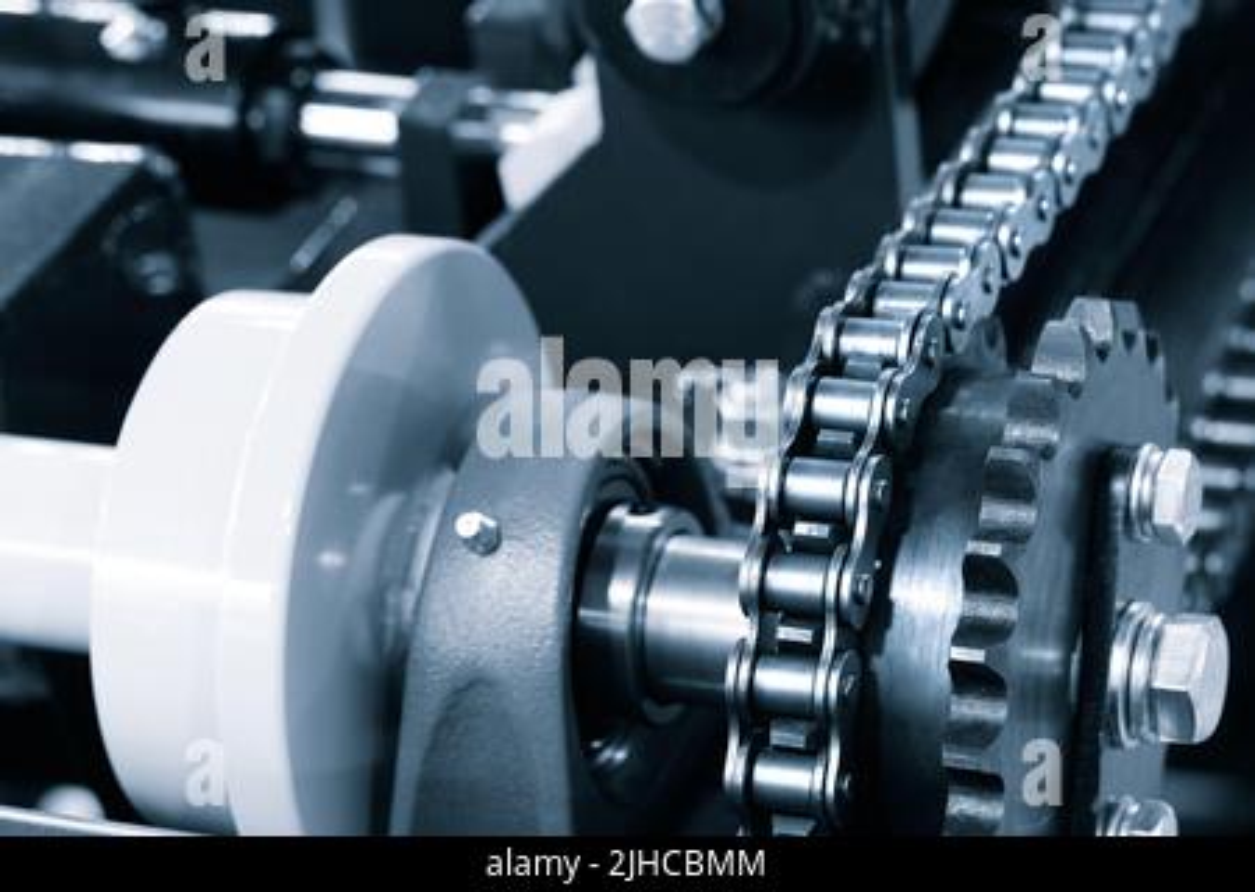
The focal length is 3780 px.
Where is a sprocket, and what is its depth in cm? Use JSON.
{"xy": [1008, 572], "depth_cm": 54.3}
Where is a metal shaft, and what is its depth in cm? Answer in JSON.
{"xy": [656, 611], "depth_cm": 59.4}
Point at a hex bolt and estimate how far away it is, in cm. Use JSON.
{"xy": [1167, 678], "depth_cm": 56.6}
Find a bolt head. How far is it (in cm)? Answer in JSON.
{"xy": [1189, 678], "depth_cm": 56.5}
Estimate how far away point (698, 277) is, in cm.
75.9
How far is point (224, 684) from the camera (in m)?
0.569
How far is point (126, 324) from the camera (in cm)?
68.2
